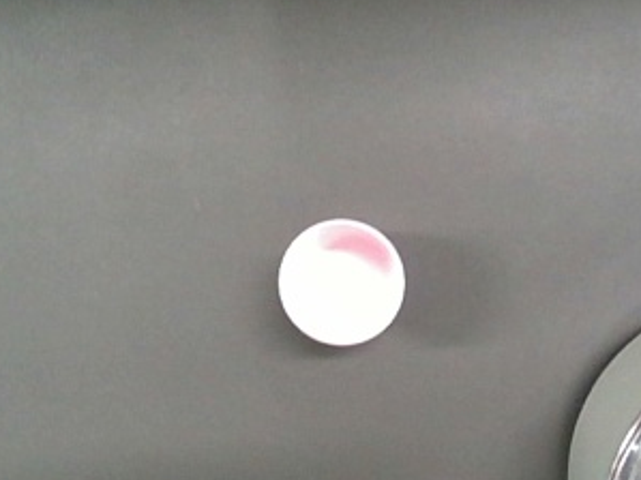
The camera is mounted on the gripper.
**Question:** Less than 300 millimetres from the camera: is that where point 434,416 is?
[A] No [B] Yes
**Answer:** [A] No

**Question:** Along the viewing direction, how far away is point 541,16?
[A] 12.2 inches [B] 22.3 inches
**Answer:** [B] 22.3 inches

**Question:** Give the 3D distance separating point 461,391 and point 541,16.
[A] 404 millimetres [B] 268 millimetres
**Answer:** [B] 268 millimetres

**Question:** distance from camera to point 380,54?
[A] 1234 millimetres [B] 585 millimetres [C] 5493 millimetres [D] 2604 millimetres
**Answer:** [B] 585 millimetres

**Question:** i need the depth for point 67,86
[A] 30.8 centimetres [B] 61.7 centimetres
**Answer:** [B] 61.7 centimetres

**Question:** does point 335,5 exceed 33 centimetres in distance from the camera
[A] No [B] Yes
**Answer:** [B] Yes

